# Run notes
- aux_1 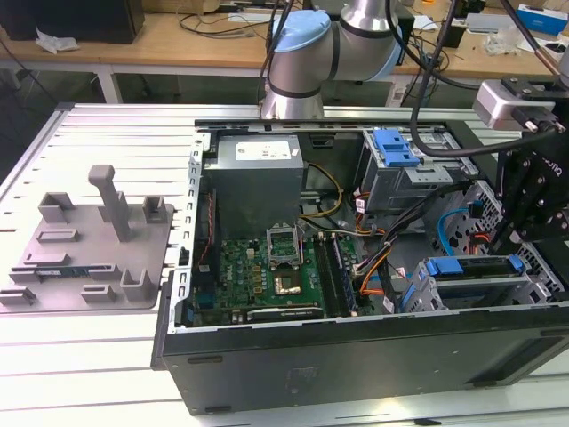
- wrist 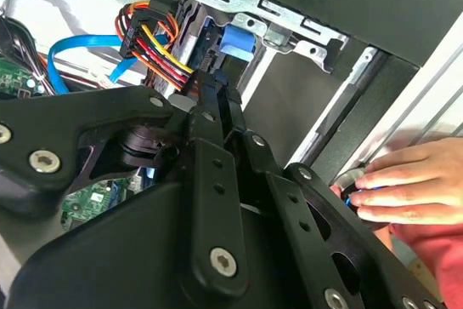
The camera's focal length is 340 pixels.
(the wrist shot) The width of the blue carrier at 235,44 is 1.6 cm.
